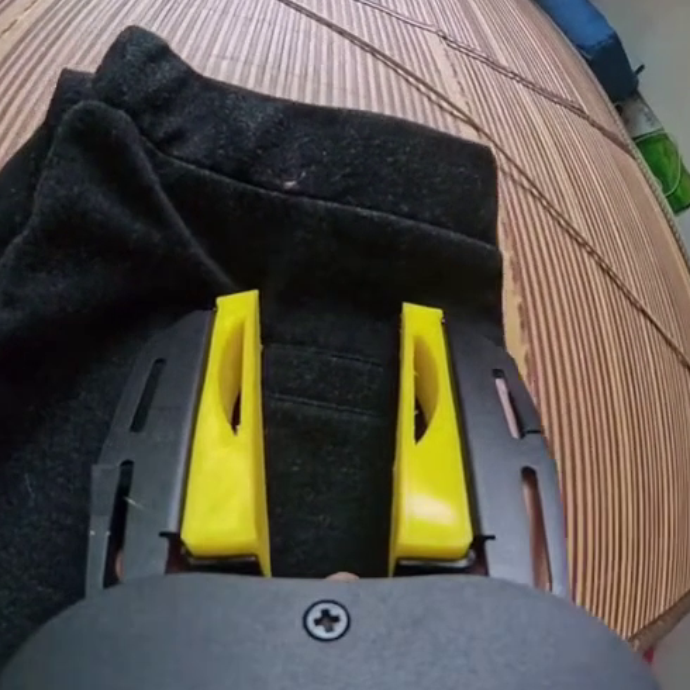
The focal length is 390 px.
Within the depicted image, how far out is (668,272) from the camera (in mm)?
486

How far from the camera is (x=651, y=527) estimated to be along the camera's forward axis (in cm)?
30.9

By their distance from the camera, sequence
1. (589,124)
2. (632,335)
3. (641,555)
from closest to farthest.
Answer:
(641,555) → (632,335) → (589,124)

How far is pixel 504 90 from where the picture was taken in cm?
44.9

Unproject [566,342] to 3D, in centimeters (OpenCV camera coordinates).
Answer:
(19.7, 0.0, 31.9)

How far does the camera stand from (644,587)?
28.6 cm

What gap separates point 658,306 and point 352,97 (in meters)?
0.465

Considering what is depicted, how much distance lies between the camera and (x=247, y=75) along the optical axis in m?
0.264

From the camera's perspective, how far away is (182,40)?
0.822ft

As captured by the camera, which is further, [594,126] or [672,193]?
[672,193]

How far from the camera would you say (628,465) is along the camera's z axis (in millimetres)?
315

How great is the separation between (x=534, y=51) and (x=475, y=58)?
0.929 feet

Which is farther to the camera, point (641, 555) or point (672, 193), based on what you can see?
point (672, 193)

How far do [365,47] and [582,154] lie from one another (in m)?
0.365

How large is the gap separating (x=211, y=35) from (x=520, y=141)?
35.7 cm

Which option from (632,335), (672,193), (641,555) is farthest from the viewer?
(672,193)

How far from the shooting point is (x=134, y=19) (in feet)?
0.793

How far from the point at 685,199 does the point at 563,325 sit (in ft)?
2.673

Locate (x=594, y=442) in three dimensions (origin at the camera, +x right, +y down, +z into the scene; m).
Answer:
(0.218, 0.088, 0.301)

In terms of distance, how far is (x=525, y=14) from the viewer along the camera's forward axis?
69.3cm

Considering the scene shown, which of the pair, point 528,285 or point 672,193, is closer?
point 528,285

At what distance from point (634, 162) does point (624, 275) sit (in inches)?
16.32

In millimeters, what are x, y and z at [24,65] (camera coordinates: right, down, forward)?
(-245, -207, 190)
